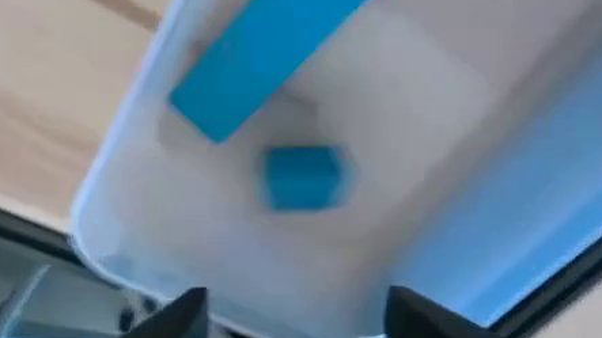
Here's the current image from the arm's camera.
The vertical direction in the image that takes the gripper toward the blue bar at 271,53 is up.
In this shot, the vertical image direction of the blue bar at 271,53 with respect to the blue cube at 302,175 is up.
